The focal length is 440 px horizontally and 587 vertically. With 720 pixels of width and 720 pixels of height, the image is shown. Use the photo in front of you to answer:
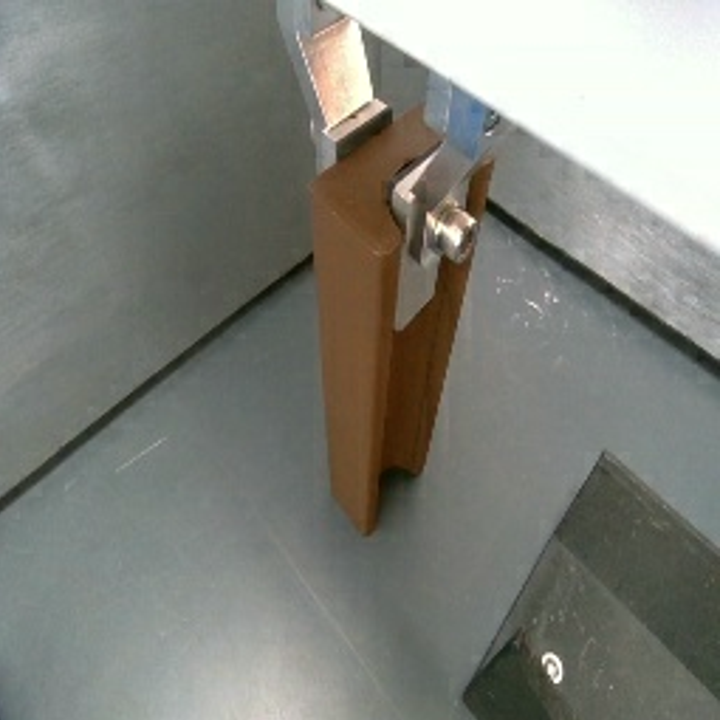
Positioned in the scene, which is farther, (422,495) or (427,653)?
(422,495)

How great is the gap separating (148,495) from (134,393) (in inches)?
2.02

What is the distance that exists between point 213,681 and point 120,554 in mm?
70

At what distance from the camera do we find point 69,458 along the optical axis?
0.242 meters

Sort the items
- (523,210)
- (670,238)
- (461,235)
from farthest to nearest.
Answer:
(523,210) > (670,238) > (461,235)

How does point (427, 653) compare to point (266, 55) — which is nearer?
point (427, 653)

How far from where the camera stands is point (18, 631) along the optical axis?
200 millimetres

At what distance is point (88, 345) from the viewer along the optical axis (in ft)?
0.797

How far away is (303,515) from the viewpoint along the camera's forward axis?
0.761ft

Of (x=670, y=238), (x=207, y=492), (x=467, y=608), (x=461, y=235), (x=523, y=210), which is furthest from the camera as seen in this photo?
(x=523, y=210)

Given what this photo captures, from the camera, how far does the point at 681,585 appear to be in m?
0.197

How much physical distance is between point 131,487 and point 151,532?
2.5 centimetres

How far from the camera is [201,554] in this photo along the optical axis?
0.723 ft

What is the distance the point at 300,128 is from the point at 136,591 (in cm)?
23.9

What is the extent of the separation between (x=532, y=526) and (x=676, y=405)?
12.0cm

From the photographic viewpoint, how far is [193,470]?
0.794 ft

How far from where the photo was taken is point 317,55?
0.390 feet

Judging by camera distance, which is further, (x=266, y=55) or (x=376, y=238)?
(x=266, y=55)

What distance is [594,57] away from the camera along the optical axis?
0.212 feet

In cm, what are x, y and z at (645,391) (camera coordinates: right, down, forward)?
(17.8, 1.5, 27.8)

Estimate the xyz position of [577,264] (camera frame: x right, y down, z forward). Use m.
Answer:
(0.156, -0.052, 0.319)

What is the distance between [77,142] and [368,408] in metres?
0.203

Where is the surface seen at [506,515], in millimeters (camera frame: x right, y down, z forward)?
(78, 62, 236)
